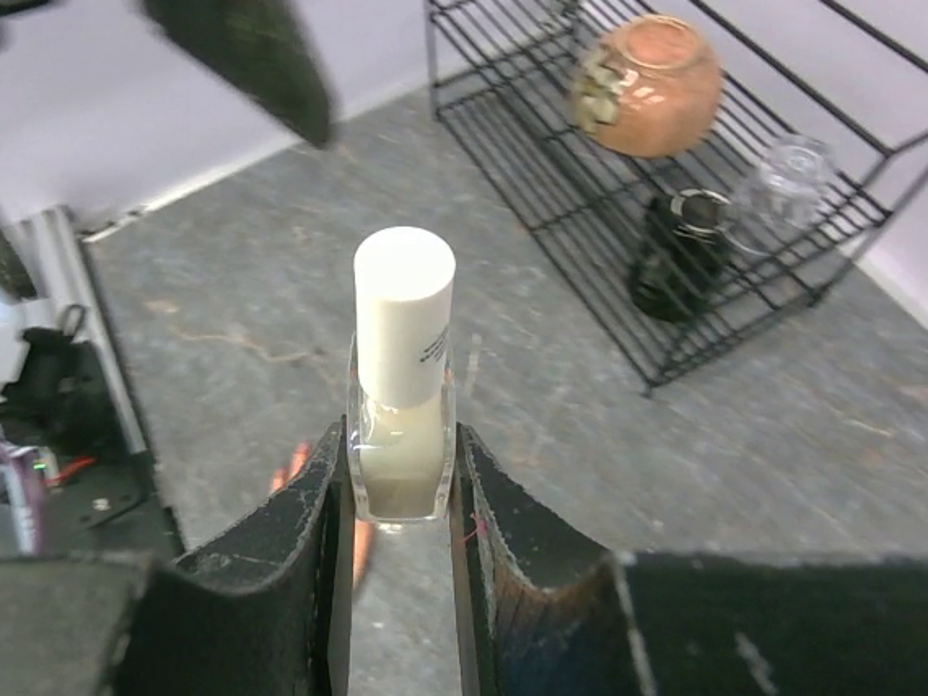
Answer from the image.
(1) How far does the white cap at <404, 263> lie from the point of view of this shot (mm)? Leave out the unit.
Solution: 98
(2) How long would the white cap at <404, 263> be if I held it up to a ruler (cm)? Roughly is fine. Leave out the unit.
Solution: 3
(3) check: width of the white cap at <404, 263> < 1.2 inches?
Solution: yes
